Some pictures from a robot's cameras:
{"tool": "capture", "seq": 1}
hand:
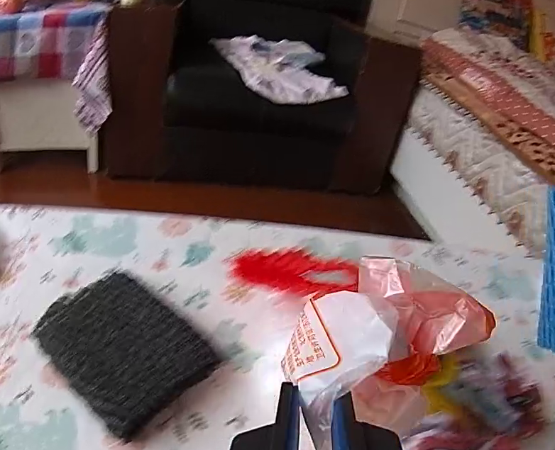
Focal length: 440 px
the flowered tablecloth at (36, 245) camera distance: 29 cm
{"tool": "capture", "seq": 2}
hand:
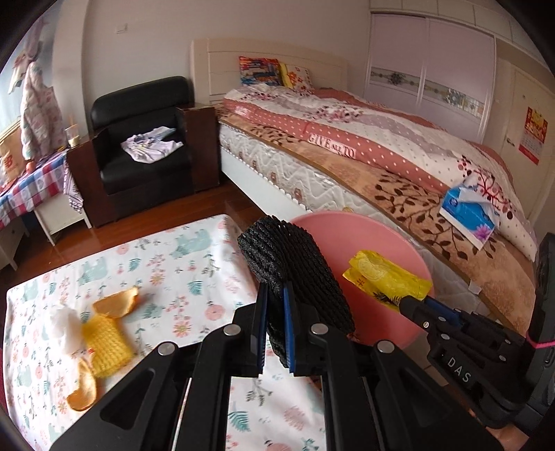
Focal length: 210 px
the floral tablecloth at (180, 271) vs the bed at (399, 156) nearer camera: the floral tablecloth
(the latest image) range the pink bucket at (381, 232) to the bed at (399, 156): 28 cm
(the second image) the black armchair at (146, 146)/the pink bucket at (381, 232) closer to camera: the pink bucket
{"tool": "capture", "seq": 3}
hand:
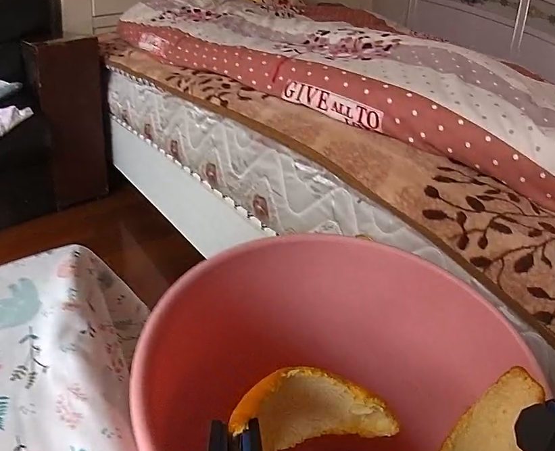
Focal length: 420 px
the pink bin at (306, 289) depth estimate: 28 cm
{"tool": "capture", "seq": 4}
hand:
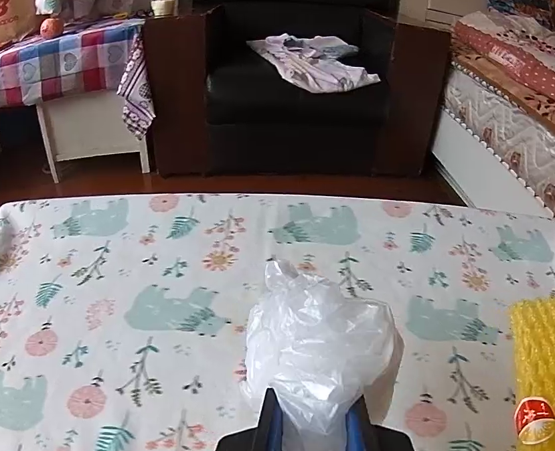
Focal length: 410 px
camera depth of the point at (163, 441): 18 cm
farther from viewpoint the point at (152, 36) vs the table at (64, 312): the point at (152, 36)
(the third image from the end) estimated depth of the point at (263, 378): 17 cm
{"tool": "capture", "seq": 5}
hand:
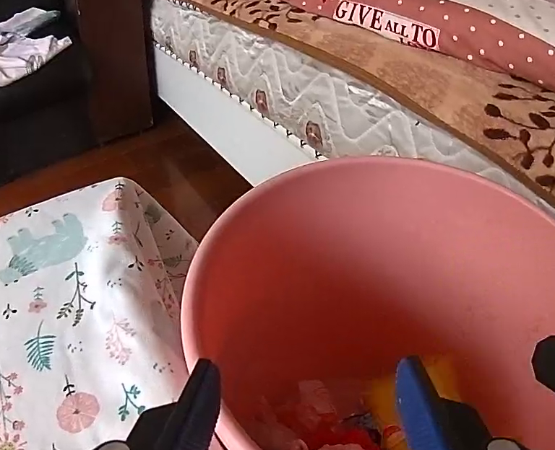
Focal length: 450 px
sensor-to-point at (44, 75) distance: 100 cm
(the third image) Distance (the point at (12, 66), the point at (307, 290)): 152 cm
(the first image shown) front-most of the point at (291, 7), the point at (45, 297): the point at (45, 297)
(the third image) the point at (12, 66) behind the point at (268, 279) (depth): 98 cm
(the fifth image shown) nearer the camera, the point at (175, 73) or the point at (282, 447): the point at (282, 447)
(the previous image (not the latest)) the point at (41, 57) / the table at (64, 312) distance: 120 cm
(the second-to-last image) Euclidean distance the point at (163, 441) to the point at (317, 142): 118 cm
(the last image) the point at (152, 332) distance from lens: 21 cm
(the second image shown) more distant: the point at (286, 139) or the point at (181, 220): the point at (181, 220)
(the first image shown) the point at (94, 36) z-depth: 107 cm
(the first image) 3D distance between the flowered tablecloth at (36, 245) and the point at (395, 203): 132 cm
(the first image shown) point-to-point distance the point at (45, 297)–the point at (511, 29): 203 cm
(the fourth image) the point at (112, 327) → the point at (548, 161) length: 90 cm
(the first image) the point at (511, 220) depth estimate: 89 cm
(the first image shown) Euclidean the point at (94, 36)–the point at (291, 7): 79 cm
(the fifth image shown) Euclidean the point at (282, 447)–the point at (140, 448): 23 cm
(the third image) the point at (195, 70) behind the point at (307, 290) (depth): 56 cm
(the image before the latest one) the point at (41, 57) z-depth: 108 cm
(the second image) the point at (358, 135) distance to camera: 53 cm
